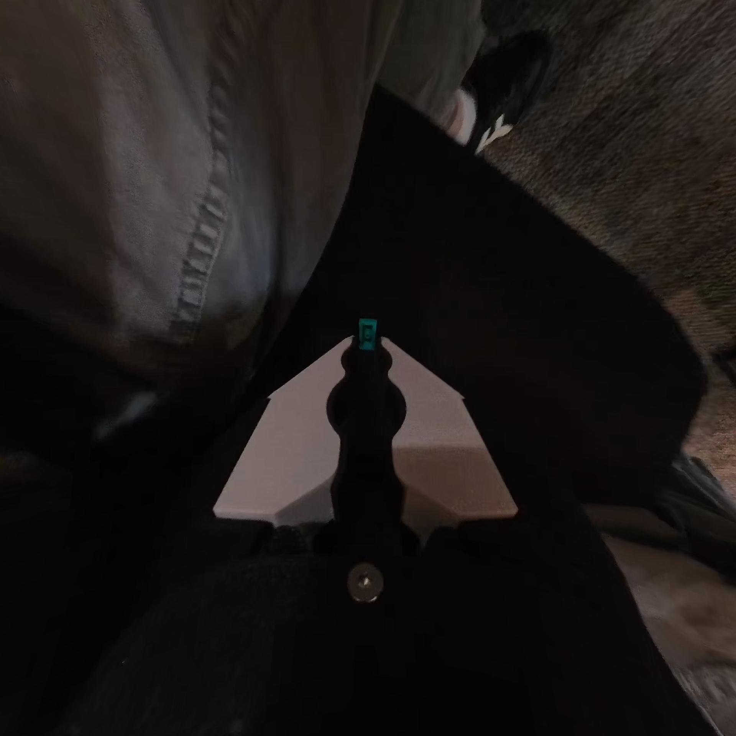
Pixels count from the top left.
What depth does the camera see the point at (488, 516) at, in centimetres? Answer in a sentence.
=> The camera is 6.4 centimeters from the point at (488, 516).
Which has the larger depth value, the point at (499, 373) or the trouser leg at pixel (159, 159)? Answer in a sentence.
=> The point at (499, 373) lies farther out.
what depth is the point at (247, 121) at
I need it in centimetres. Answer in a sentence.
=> It's about 8.2 centimeters away.
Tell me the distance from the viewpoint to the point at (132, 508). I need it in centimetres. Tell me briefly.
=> Around 9.1 centimeters.
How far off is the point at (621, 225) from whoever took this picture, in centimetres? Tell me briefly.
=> About 48.5 centimeters from the camera.
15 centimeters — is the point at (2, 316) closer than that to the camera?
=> yes
